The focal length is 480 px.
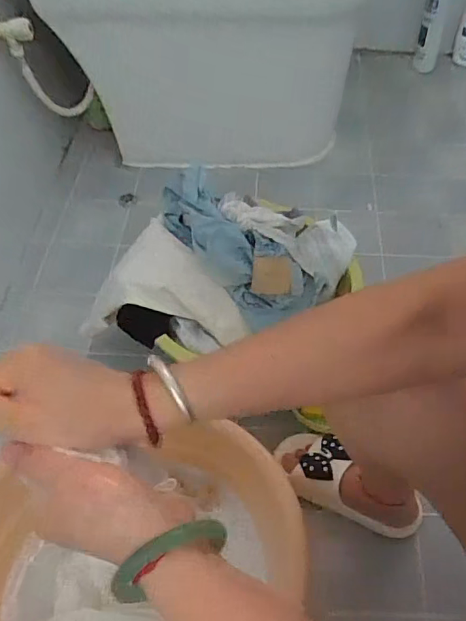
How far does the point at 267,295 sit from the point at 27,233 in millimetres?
662

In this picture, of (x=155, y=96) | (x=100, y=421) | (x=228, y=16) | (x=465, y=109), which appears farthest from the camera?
(x=465, y=109)

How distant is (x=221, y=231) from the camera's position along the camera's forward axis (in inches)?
31.21

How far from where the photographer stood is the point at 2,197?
47.29 inches

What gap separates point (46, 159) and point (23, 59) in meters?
0.20

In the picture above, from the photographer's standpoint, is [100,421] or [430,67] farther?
[430,67]

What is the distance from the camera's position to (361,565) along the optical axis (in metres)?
0.68

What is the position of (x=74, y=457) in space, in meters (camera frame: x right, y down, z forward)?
(-0.089, 0.086, 0.279)

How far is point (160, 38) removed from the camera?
120.5 cm

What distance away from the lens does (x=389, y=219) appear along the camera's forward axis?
48.69 inches

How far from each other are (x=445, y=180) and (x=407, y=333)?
3.821 feet

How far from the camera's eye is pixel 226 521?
2.269ft

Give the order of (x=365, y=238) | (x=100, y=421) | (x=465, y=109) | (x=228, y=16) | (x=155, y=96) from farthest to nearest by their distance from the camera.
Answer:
1. (x=465, y=109)
2. (x=155, y=96)
3. (x=365, y=238)
4. (x=228, y=16)
5. (x=100, y=421)

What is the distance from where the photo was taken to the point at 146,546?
24.4 cm

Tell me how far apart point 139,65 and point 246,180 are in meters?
0.36

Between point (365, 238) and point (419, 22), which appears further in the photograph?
point (419, 22)

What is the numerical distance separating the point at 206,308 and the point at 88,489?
56.2cm

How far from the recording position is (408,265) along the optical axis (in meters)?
1.16

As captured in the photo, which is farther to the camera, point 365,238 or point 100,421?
point 365,238

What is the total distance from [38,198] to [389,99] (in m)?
1.09

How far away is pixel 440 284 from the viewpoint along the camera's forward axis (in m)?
0.32

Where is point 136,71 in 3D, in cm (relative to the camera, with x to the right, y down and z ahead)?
(-22.0, -55.7, 129.0)

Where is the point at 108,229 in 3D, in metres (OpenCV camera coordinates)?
(-0.296, -0.187, 1.268)
